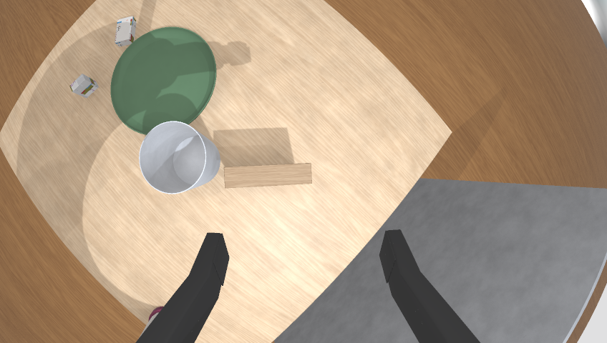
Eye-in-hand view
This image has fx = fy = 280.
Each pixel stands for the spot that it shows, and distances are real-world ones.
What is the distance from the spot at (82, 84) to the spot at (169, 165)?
29.3 cm.
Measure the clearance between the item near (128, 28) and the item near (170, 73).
1.5 cm.
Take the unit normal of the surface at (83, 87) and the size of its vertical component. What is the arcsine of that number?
1°.
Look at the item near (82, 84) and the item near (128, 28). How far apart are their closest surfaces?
10.2 cm.
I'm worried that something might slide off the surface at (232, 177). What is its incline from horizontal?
0°.
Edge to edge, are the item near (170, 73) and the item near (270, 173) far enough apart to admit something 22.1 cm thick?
No.
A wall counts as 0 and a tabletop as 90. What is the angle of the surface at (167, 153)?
1°.
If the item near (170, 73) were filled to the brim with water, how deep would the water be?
2.2 cm.
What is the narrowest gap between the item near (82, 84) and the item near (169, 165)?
26.9 cm.
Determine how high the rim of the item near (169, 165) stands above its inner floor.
17.8 cm.
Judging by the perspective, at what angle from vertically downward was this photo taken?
10°.
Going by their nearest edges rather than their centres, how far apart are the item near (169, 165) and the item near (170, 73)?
1.8 cm.
